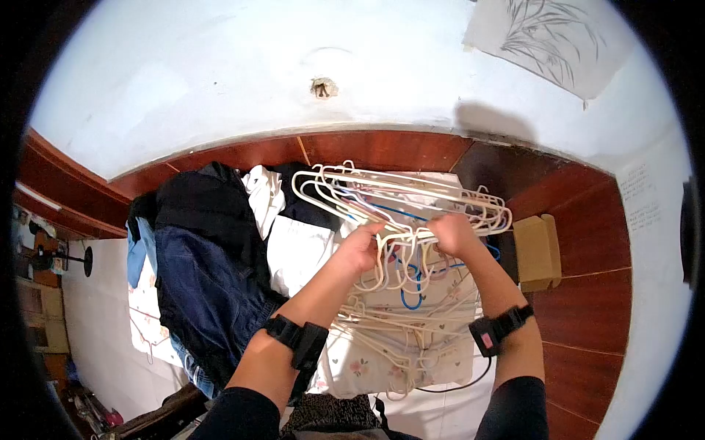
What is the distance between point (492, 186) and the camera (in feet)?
3.798

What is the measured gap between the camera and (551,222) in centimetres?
92.8

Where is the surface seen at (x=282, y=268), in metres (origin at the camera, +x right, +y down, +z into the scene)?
(-0.160, 0.078, 0.486)

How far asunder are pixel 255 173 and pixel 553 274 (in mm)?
1454

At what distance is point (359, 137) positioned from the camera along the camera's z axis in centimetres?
46.0

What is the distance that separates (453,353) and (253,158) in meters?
0.730

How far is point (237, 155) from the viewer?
508 millimetres

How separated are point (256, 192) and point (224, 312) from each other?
0.303m

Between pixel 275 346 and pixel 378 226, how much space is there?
0.916ft

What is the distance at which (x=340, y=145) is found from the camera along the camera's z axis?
491 millimetres

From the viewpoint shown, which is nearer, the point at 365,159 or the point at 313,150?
the point at 313,150

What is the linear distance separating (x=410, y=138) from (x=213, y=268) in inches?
21.08

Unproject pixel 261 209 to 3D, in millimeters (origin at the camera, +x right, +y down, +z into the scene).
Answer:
(-235, -61, 534)

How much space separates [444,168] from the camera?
593 mm

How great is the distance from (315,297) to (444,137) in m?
0.424

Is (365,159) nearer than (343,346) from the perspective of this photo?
No

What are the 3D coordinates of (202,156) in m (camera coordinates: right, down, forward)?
(-0.418, -0.212, 0.491)

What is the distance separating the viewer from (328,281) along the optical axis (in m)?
0.348

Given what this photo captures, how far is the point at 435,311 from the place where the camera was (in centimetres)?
50.5

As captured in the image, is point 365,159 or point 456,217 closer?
point 456,217

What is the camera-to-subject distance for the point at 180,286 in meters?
0.425
